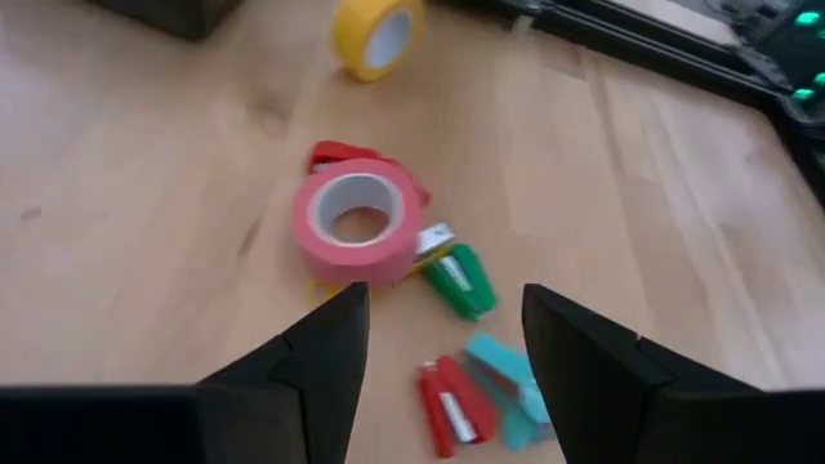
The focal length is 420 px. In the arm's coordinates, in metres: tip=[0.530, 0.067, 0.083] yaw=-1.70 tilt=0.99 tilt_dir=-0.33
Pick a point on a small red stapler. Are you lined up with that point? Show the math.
Small red stapler: pixel (338, 156)
Where the gripper would land, going straight down: (374, 391)
Error right in the image ≈ -0.031 m
Error up in the image ≈ 0.114 m
Image right, in the arm's axes = (cos(yaw), sin(yaw)) = (cos(-1.70), sin(-1.70)) = (-0.129, -0.992)
Image up, in the arm's axes = (-sin(yaw), cos(yaw)) = (0.992, -0.129)
Move = error right × image right + error up × image up = -0.031 × (-0.129, -0.992) + 0.114 × (0.992, -0.129) = (0.117, 0.016) m
Target = tip + move = (0.530, 0.067) + (0.117, 0.016) = (0.647, 0.083) m
Distance to move = √(0.117² + 0.016²) = 0.118 m
Lined up (within 0.02 m)? 0.118 ≥ 0.02, so no
